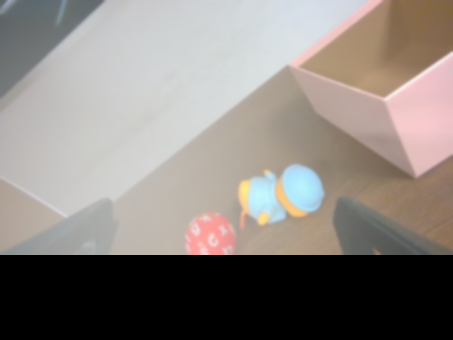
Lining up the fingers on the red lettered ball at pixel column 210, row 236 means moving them 18 millimetres to the left and 155 millimetres down.
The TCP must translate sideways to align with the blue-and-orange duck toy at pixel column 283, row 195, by 65 millimetres to the right.
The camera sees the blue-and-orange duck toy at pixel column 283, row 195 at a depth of 261 millimetres.
